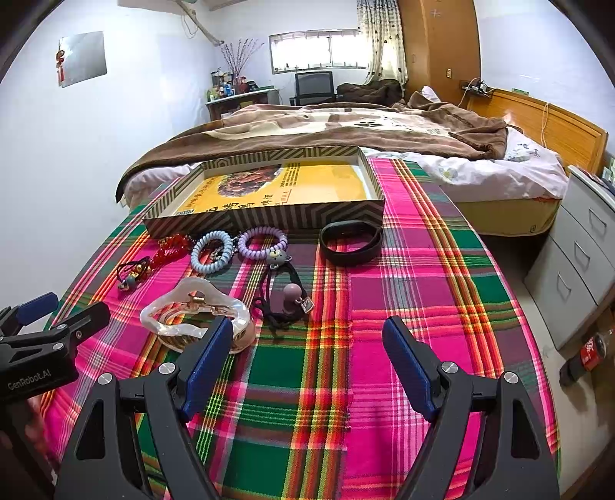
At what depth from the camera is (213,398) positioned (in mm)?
134

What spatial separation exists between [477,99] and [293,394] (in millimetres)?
2265

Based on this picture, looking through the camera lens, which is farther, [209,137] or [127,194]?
[209,137]

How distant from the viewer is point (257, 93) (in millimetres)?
2061

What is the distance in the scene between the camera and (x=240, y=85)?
212.3 centimetres

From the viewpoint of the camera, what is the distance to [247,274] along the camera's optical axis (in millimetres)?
225

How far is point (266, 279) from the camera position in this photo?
8.63 inches

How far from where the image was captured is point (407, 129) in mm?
934

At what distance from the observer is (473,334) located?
0.486ft

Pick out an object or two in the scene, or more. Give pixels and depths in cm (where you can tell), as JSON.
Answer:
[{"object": "blue coil bracelet", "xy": [211, 252]}, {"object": "black band", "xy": [352, 244]}, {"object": "cola bottle", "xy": [584, 350]}, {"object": "striped tray", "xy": [268, 221], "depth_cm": 26.6}, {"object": "pink bead", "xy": [292, 291], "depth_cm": 19.0}, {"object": "purple coil bracelet", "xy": [263, 242]}]

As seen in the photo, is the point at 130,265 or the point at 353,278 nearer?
the point at 353,278

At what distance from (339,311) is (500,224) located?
80.7 centimetres

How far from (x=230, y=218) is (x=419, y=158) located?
59.1 cm

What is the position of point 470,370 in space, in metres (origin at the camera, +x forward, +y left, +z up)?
(0.127, -0.120, -0.081)

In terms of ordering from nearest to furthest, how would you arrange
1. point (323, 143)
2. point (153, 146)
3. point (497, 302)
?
point (497, 302) → point (323, 143) → point (153, 146)

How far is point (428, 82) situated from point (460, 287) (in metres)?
2.149

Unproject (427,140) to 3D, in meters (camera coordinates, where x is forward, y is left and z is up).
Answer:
(0.772, -0.486, 0.473)

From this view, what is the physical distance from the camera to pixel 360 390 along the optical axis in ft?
0.437
